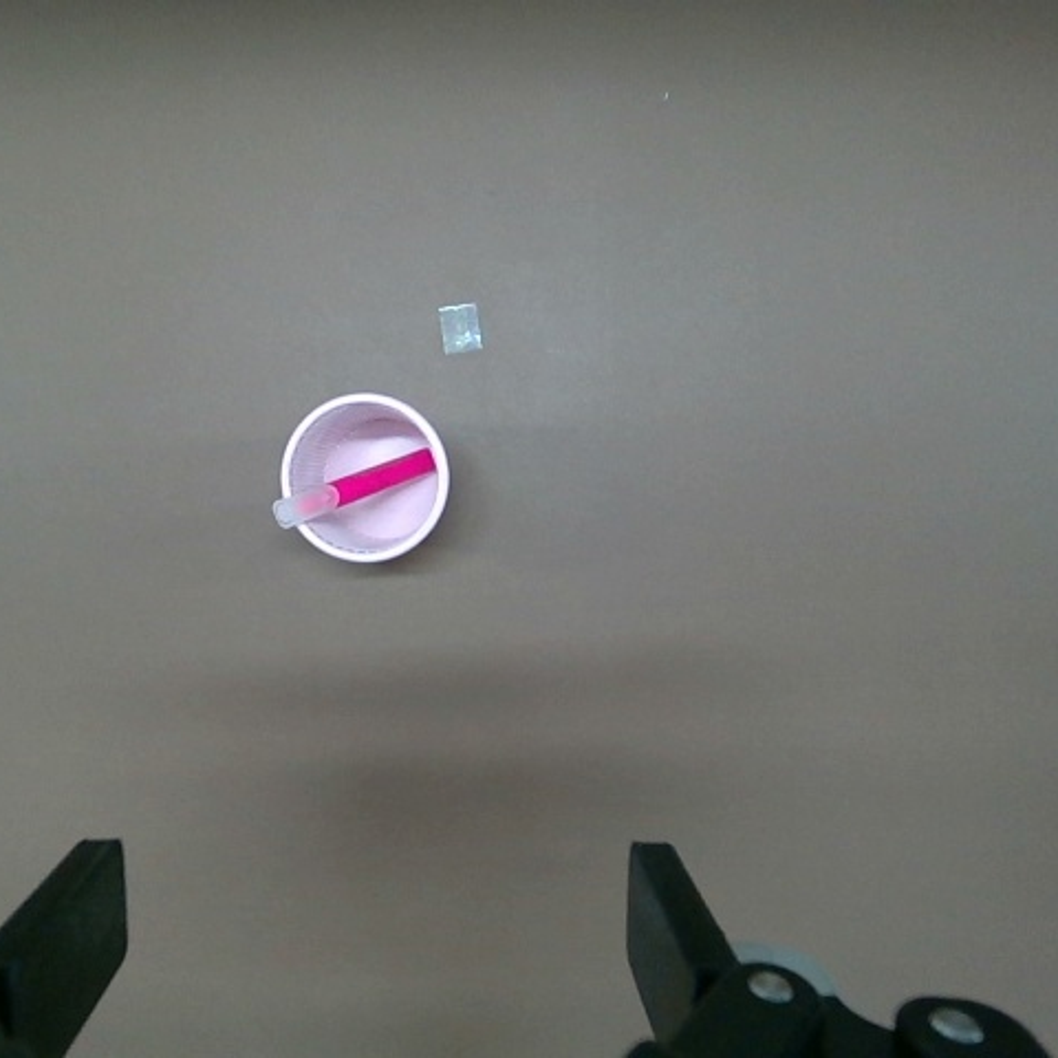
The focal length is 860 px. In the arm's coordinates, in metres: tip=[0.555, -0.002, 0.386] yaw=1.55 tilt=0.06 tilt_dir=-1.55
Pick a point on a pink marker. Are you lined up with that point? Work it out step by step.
Pink marker: pixel (355, 486)
Spot straight below the gripper: (457, 580)
Offset right in the image: about -0.053 m
Offset up in the image: about 0.064 m
Image right, in the arm's axes = (cos(yaw), sin(yaw)) = (cos(1.55), sin(1.55)) = (0.021, 1.000)
Image up, in the arm's axes = (-sin(yaw), cos(yaw)) = (-1.000, 0.021)
Move = offset right * image right + offset up * image up = -0.053 * (0.021, 1.000) + 0.064 * (-1.000, 0.021) = (-0.065, -0.052) m
Goal = tip + move = (0.555, -0.002) + (-0.065, -0.052) = (0.490, -0.054) m
Distance to move = sqrt((-0.065)^2 + (-0.052)^2) = 0.083 m
Lined up (within 0.02 m)? 0.083 >= 0.02, so no
